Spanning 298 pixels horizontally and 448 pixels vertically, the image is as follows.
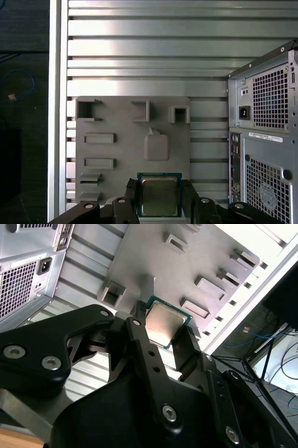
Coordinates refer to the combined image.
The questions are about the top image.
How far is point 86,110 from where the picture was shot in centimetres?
34.9

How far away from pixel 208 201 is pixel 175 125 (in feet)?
0.803

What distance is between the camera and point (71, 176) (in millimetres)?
356

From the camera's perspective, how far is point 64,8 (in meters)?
0.362

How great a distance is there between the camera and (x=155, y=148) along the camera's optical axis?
21.1 centimetres

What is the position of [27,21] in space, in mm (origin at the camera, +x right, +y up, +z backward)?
(-825, 628, -1231)

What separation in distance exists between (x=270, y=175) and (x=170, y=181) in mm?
157

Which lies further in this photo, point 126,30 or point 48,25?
point 48,25

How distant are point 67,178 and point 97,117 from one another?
135 mm

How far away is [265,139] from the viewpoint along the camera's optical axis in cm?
23.6

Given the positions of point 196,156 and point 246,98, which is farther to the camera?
point 196,156

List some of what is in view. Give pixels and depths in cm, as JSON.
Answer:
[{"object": "cpu", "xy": [159, 196], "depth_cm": 14.9}]

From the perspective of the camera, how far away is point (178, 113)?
1.125 ft

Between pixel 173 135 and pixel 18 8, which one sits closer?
pixel 173 135

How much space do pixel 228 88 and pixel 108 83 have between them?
0.230 m

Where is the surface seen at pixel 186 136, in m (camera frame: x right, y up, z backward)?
(0.071, -0.041, -0.351)

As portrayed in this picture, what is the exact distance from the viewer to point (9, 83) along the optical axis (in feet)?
3.988

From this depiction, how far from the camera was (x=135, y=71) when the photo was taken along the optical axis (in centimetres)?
36.0
